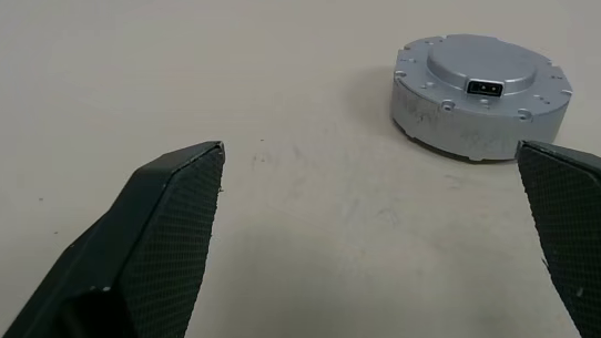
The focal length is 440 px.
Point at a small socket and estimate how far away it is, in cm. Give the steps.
Position in the image: (486, 89)
Edge pixels: (467, 86), (503, 89)
Span in the image = √((503 - 467)² + (89 - 86)²) = 36 px
True span ≈ 1.5 cm
Distance = focal length · true span / span in the image = 440 · 1.5 / 36 = 18.3 cm
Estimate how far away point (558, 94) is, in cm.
19.2
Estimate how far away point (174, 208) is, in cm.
7.1
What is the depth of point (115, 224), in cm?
6.3
